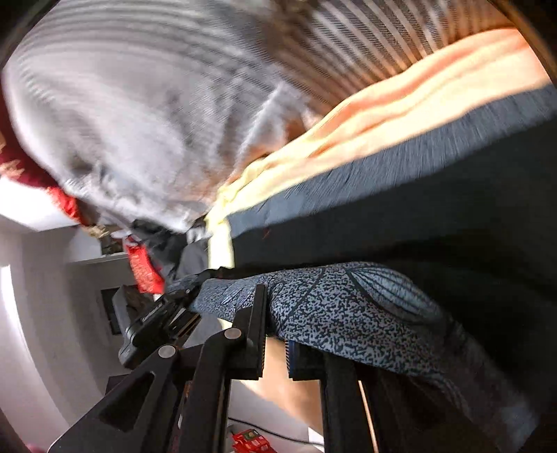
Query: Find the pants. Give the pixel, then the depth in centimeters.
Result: (348, 307), 8.3 cm
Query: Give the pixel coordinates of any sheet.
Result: (400, 115)
